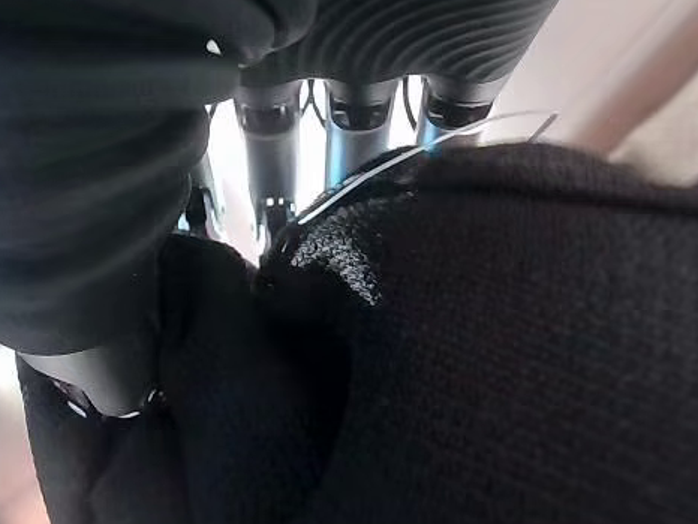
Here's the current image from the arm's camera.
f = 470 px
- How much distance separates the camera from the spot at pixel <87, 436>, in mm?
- Depth: 77 mm.
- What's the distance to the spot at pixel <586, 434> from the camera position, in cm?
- About 4.7 cm.
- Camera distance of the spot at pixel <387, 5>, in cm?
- 8.0 cm, roughly.
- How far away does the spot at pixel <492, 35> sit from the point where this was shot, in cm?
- The depth is 8.9 cm.
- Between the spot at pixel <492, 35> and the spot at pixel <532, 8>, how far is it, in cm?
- I'd say 0.7 cm.
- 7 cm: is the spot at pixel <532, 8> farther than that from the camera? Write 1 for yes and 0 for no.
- 1
